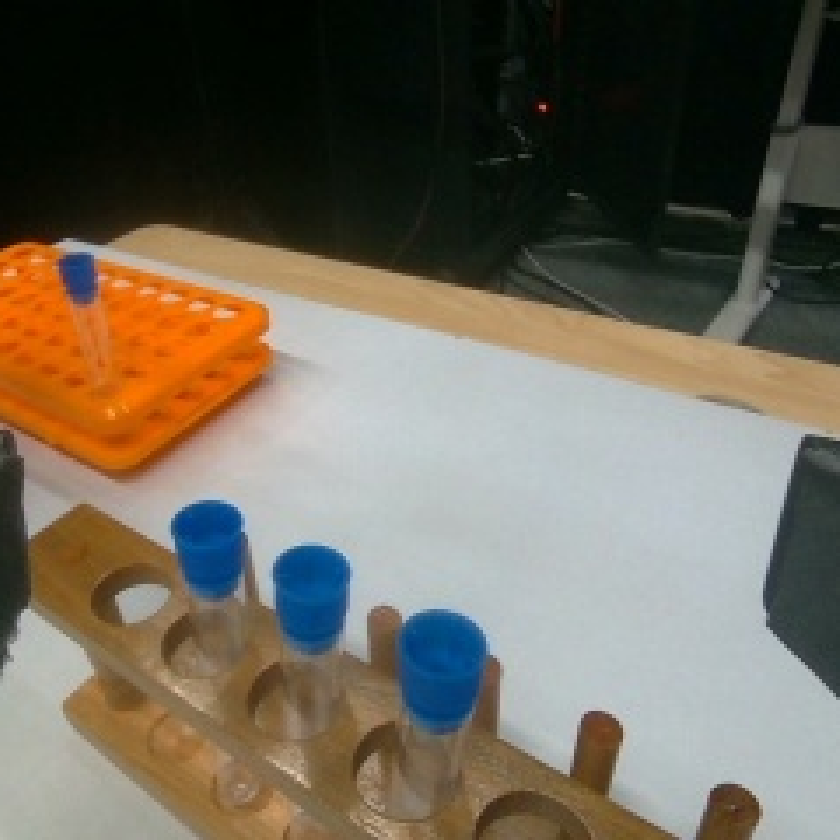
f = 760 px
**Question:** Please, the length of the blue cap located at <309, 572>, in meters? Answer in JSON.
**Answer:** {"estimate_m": 0.022}

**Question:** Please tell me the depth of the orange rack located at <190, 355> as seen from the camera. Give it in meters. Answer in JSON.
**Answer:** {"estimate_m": 0.395}

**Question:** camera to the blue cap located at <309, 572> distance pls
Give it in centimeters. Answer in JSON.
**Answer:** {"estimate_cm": 15.8}

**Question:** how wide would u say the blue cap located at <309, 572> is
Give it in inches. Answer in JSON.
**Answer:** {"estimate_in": 0.6}

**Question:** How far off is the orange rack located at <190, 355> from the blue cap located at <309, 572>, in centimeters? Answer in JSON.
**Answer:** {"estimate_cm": 25.4}

